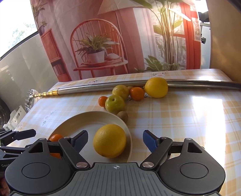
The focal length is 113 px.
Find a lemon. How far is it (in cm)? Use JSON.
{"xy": [109, 141], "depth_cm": 16.5}
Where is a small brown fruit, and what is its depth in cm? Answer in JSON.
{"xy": [123, 116], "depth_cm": 24.2}
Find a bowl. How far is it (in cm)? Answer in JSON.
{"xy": [84, 119], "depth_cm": 27.0}
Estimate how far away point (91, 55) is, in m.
0.755
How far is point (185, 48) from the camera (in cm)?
51.1
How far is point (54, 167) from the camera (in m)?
0.048
